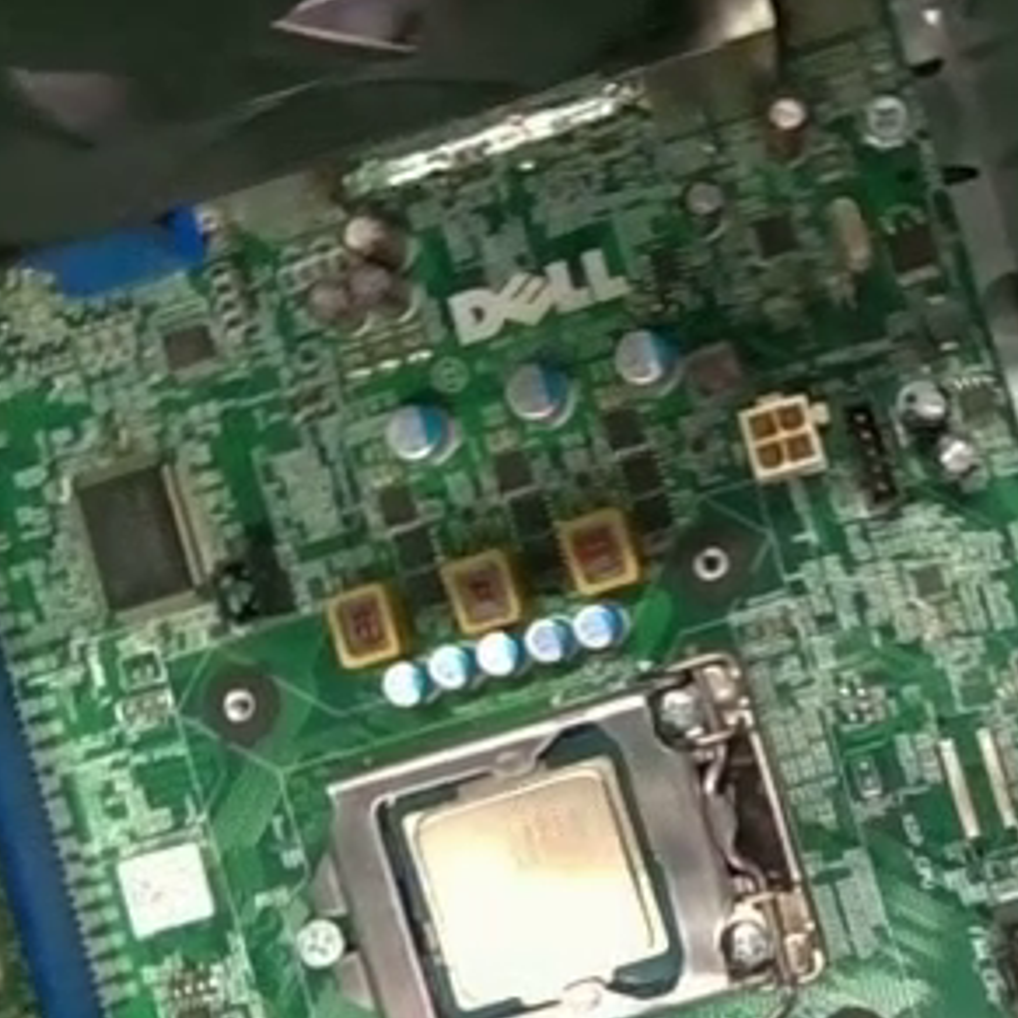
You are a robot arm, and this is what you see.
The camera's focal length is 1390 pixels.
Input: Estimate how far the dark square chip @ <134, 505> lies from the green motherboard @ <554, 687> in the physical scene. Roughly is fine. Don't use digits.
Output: seven centimetres
